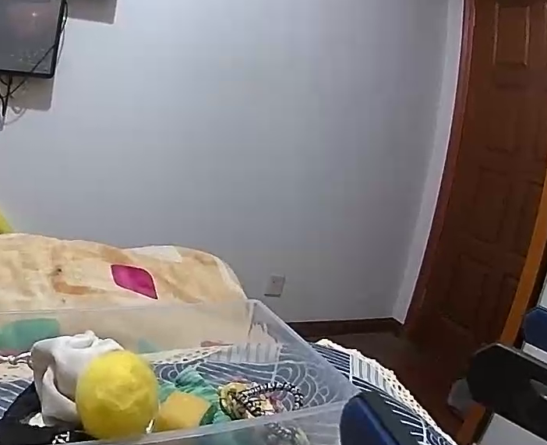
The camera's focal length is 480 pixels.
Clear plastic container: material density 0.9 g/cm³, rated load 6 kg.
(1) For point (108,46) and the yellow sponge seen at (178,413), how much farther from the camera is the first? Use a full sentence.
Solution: Depth-wise, point (108,46) exceeds the yellow sponge seen at (178,413) by 120.6 cm.
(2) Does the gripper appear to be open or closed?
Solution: Open
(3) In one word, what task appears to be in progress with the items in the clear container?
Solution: Sorting
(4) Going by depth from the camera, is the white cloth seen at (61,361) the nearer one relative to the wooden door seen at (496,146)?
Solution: Yep
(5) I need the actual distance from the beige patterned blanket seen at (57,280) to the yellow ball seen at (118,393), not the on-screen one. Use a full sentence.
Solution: The 3D distance between the beige patterned blanket seen at (57,280) and the yellow ball seen at (118,393) comes to 59.7 cm.
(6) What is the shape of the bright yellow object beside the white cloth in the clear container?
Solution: Round, like a sphere
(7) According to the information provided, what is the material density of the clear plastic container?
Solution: The material density of the clear plastic container is 0.9 g/cm³.
